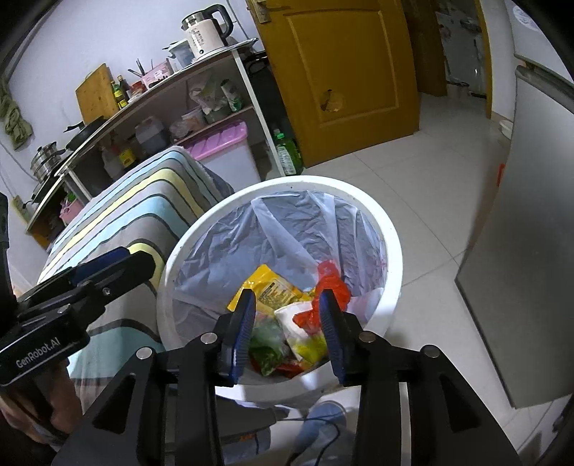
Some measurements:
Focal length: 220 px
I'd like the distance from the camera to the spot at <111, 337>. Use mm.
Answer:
approximately 128 millimeters
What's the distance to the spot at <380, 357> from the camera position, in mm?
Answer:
approximately 63 millimeters
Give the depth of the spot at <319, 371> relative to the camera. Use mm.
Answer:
approximately 116 millimeters
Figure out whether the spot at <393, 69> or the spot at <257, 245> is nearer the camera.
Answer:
the spot at <257, 245>
